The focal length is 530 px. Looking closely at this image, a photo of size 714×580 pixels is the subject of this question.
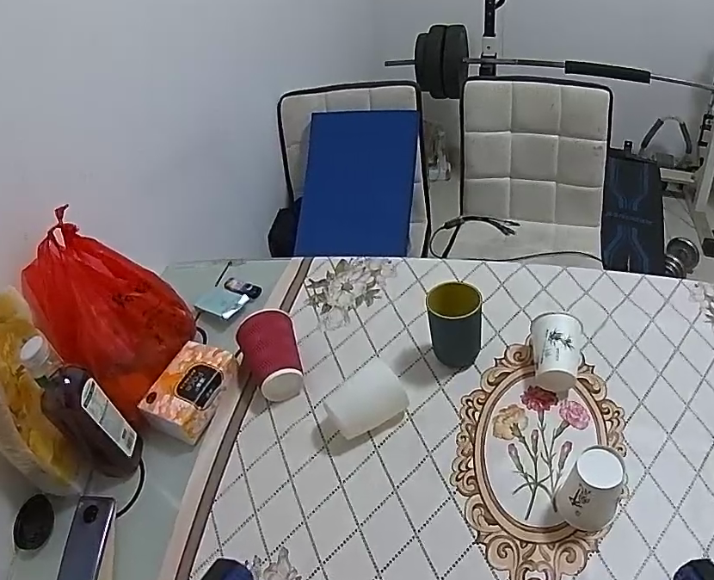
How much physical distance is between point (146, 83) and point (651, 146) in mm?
2238

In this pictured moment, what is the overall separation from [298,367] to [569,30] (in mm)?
2070

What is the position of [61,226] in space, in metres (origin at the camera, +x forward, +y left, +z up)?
(0.688, 0.435, 0.114)

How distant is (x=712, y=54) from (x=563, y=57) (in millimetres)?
698

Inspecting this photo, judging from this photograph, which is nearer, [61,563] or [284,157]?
[61,563]

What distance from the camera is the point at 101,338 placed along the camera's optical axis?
2.336 feet

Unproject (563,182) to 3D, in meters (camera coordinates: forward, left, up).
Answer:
(1.386, -0.557, 0.322)

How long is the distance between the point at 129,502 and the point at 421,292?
0.554 meters

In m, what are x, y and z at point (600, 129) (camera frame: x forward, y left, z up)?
(1.267, -0.618, 0.459)

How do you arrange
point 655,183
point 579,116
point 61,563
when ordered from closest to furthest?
point 61,563
point 579,116
point 655,183

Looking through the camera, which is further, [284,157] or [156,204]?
[284,157]

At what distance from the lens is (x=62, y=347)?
699 mm

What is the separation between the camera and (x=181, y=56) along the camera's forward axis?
101.7 cm

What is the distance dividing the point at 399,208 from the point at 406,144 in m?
0.178

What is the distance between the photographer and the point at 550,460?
58.4 centimetres

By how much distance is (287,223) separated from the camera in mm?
1518

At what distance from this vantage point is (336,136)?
1.413 metres

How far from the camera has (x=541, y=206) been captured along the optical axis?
1.444 metres

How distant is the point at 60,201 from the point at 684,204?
2.518m

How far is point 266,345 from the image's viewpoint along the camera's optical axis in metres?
0.734

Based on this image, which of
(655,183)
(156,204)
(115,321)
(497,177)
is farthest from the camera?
(655,183)

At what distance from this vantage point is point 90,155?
824mm

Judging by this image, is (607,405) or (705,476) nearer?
(705,476)
